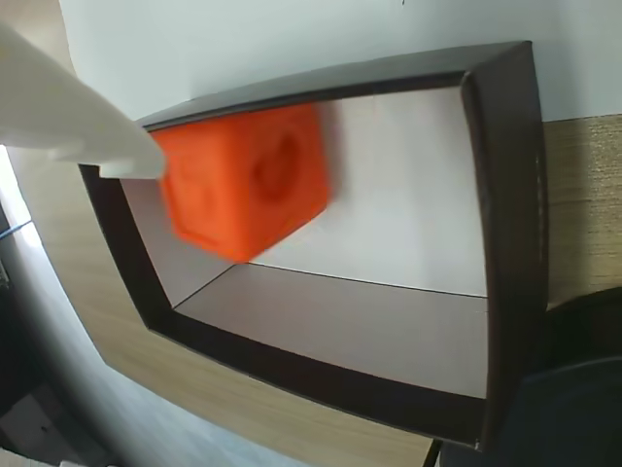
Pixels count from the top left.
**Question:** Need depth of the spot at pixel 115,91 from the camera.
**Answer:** 234 mm.

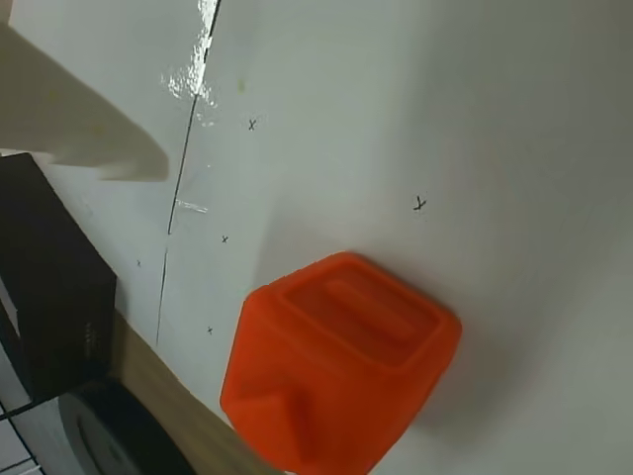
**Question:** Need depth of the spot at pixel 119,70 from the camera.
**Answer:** 186 mm.

